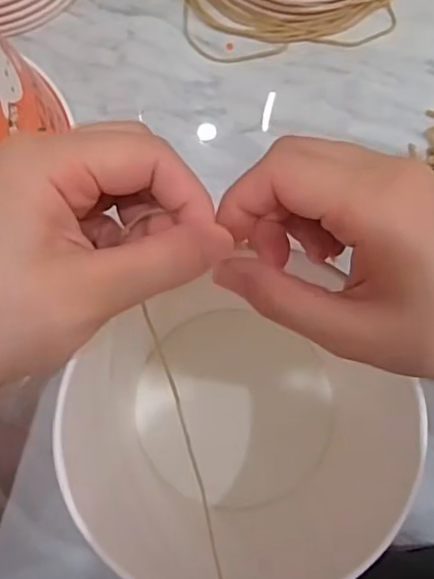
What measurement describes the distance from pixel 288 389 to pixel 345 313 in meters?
0.17

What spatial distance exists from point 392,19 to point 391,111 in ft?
0.21

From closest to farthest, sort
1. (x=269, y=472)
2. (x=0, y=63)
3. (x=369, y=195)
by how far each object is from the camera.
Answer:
1. (x=369, y=195)
2. (x=0, y=63)
3. (x=269, y=472)

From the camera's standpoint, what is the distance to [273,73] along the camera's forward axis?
16.44 inches

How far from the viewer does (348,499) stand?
367 mm

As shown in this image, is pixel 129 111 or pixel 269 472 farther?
pixel 129 111

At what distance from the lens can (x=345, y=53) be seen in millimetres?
419

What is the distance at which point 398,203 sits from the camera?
203mm

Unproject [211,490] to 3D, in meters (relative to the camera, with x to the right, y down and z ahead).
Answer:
(-0.004, 0.130, 0.367)

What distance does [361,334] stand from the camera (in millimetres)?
220

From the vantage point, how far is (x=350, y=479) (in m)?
0.37

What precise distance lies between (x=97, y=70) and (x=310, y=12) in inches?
5.85

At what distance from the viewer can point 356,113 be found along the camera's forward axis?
41.5 cm

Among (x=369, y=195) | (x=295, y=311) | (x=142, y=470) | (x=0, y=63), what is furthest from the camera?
(x=142, y=470)

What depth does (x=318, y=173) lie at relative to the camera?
212mm

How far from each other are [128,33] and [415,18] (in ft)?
0.66

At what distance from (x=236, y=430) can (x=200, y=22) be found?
280mm

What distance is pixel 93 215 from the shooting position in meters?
0.26

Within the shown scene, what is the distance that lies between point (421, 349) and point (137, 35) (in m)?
0.31

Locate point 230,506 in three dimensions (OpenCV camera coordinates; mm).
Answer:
(9, 140, 365)

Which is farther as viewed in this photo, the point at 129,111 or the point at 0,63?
the point at 129,111

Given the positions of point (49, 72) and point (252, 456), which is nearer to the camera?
point (252, 456)

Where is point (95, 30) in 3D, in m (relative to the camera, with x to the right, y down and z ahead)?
(-0.083, -0.177, 0.422)
